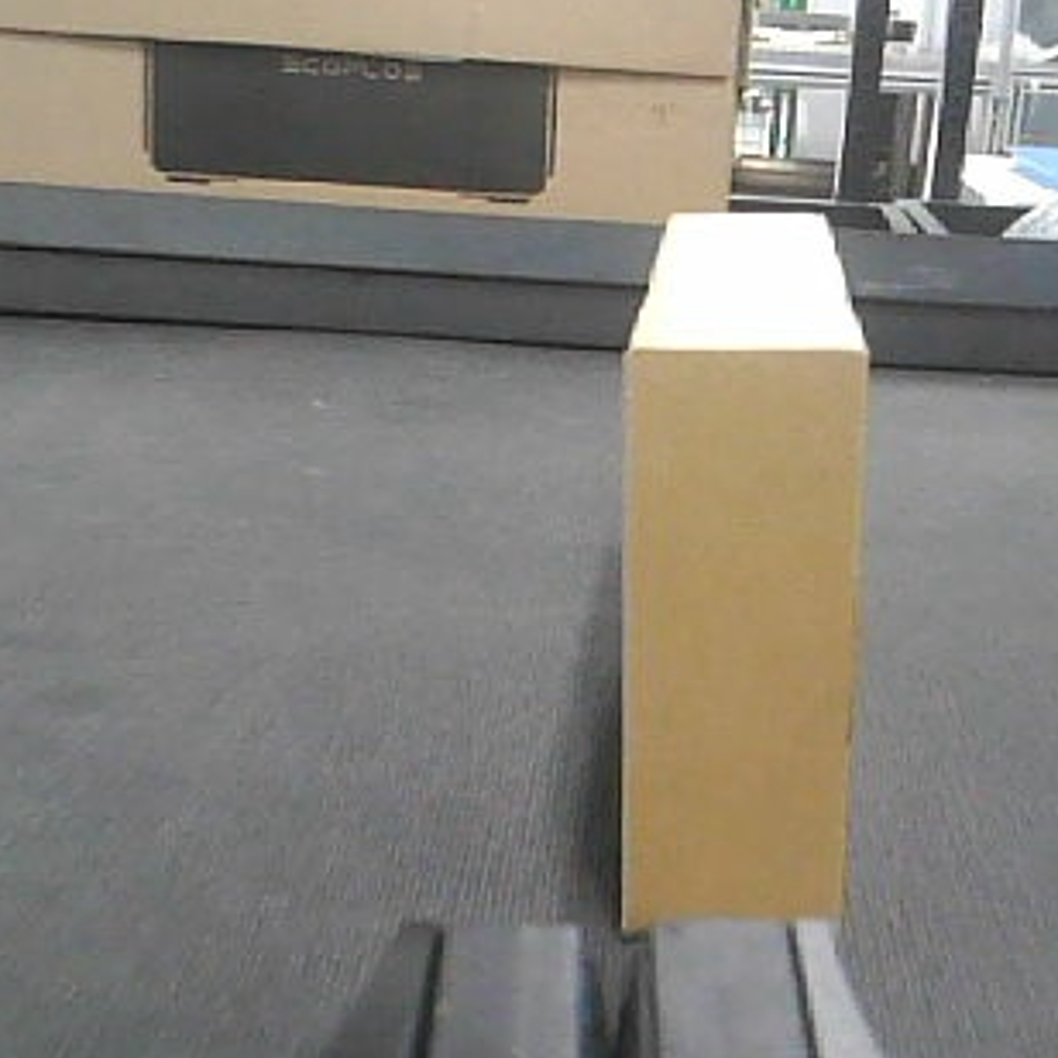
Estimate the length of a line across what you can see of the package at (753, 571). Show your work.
Actual size: about 5.5 cm
Endpoints: (623, 571), (860, 571)
Size in the image = 860 - 623 = 237 px
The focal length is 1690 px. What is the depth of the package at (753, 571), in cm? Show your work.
Depth = focal length * actual size / size in the image = 1690 * 5.5 / 237 = 39.2 cm
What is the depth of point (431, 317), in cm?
105.0
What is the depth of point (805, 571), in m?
0.39
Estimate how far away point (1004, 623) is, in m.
0.65
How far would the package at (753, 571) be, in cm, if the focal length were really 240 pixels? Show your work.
Depth = focal length * actual size / size in the image = 240 * 5.5 / 237 = 5.6 cm
